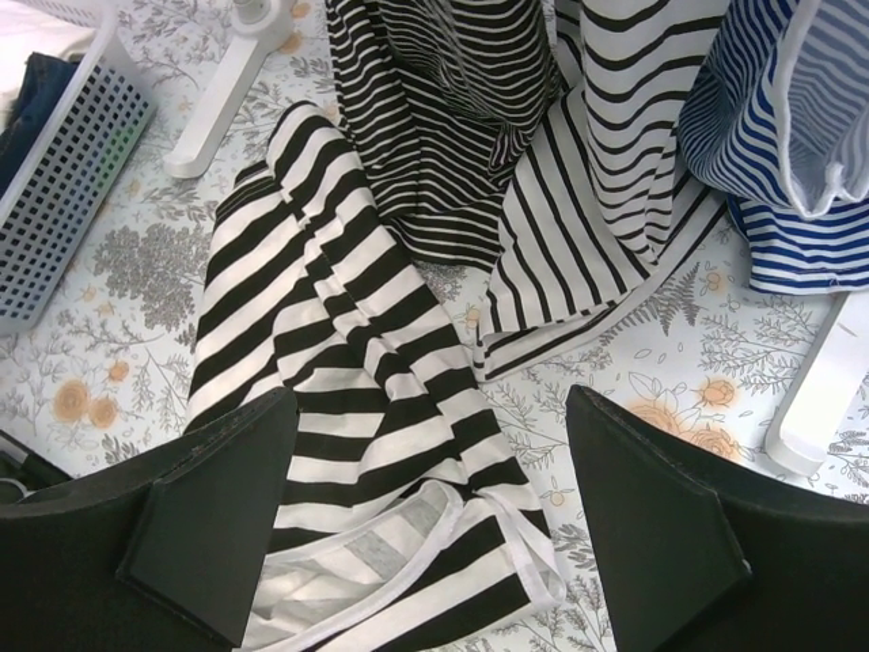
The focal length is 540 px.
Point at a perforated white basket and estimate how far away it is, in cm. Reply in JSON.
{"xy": [49, 204], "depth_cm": 47.9}
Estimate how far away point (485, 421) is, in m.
0.368
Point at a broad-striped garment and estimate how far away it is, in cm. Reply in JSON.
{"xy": [604, 209], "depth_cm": 30.8}
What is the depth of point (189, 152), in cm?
50.9
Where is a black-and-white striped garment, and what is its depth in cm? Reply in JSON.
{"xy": [412, 544], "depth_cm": 36.6}
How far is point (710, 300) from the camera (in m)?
0.382
